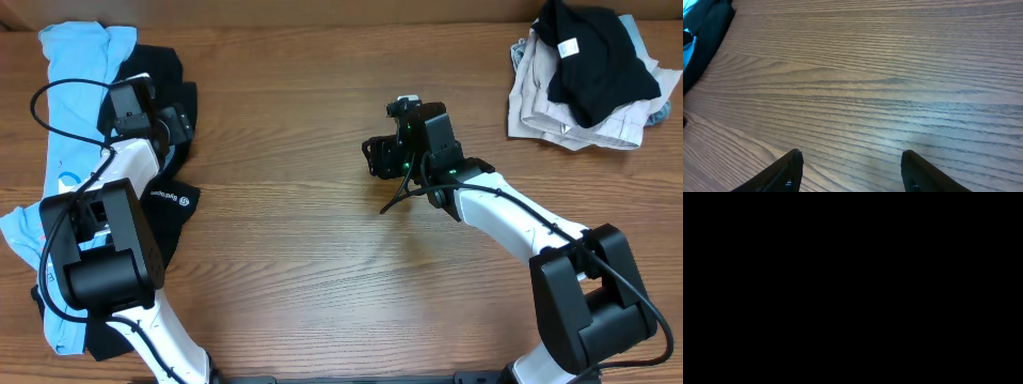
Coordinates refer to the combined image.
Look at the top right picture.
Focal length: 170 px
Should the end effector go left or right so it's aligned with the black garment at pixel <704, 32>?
left
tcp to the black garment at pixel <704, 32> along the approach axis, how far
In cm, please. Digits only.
30.2
